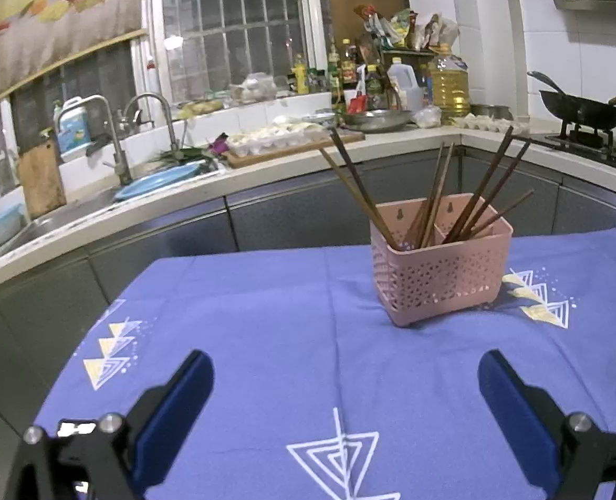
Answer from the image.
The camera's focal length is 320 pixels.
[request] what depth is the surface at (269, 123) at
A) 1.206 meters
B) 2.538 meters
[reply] A)
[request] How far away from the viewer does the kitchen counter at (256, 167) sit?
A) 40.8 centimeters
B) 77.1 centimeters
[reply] B)
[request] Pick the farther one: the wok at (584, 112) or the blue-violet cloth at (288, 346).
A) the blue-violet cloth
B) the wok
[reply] B)
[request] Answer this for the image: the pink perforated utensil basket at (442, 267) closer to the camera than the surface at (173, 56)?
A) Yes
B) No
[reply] A)
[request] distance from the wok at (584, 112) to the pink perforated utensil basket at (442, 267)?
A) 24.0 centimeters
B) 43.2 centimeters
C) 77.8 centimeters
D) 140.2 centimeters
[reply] C)
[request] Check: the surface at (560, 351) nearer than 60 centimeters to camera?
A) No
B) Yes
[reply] B)
